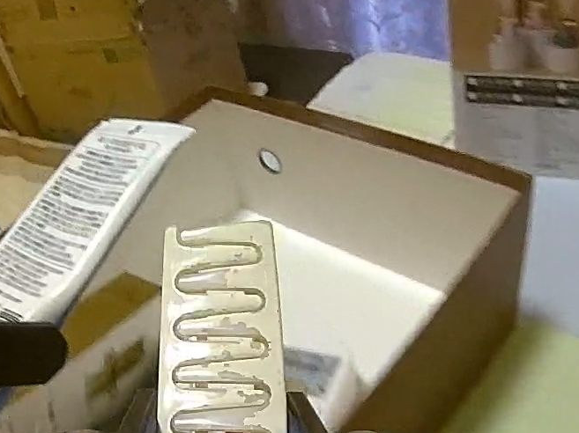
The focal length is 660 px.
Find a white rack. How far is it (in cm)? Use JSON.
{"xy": [222, 389], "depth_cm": 12.8}
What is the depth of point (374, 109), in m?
0.618
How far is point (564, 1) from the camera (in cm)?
38.7
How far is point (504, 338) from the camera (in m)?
0.385
